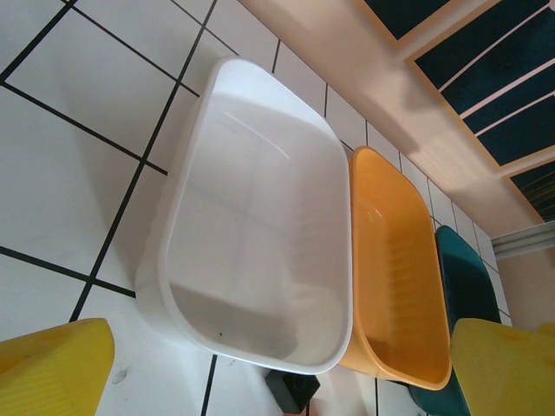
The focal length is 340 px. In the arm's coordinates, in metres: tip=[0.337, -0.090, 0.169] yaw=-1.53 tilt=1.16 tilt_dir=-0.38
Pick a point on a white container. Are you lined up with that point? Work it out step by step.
White container: at (261, 217)
Going straight down, the gripper lands at: (91, 371)
Gap right in the image ≈ 0.117 m
Gap up in the image ≈ 0.141 m
Image right, in the arm's axes = (cos(yaw), sin(yaw)) = (cos(-1.53), sin(-1.53)) = (0.041, -0.999)
Image up, in the arm's axes = (-sin(yaw), cos(yaw)) = (0.999, 0.041)
Move = gap right × image right + gap up × image up = 0.117 × (0.041, -0.999) + 0.141 × (0.999, 0.041) = (0.146, -0.111) m
Goal = tip + move = (0.337, -0.090) + (0.146, -0.111) = (0.483, -0.201) m
Length of the move = √(0.146² + (-0.111)²) = 0.183 m
Lined up (within 0.02 m)? 0.183 ≥ 0.02, so no
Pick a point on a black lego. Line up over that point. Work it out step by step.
Black lego: at (294, 391)
Going straight down, the gripper lands at: (91, 371)
Gap right in the image ≈ 0.140 m
Gap up in the image ≈ -0.007 m
Image right, in the arm's axes = (cos(yaw), sin(yaw)) = (cos(-1.53), sin(-1.53)) = (0.041, -0.999)
Image up, in the arm's axes = (-sin(yaw), cos(yaw)) = (0.999, 0.041)
Move = gap right × image right + gap up × image up = 0.140 × (0.041, -0.999) + (-0.007) × (0.999, 0.041) = (-0.001, -0.140) m
Goal = tip + move = (0.337, -0.090) + (-0.001, -0.140) = (0.336, -0.230) m
Length of the move = √((-0.001)² + (-0.140)²) = 0.140 m
Lined up already (within 0.02 m)? 0.140 ≥ 0.02, so no
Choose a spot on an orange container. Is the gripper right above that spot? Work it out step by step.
Orange container: at (390, 277)
Going straight down, the gripper lands at: (91, 371)
Gap right in the image ≈ 0.327 m
Gap up in the image ≈ 0.129 m
Image right, in the arm's axes = (cos(yaw), sin(yaw)) = (cos(-1.53), sin(-1.53)) = (0.041, -0.999)
Image up, in the arm's axes = (-sin(yaw), cos(yaw)) = (0.999, 0.041)
Move = gap right × image right + gap up × image up = 0.327 × (0.041, -0.999) + 0.129 × (0.999, 0.041) = (0.142, -0.321) m
Goal = tip + move = (0.337, -0.090) + (0.142, -0.321) = (0.479, -0.411) m
Length of the move = √(0.142² + (-0.321)²) = 0.351 m
Lined up (within 0.02 m)? 0.351 ≥ 0.02, so no
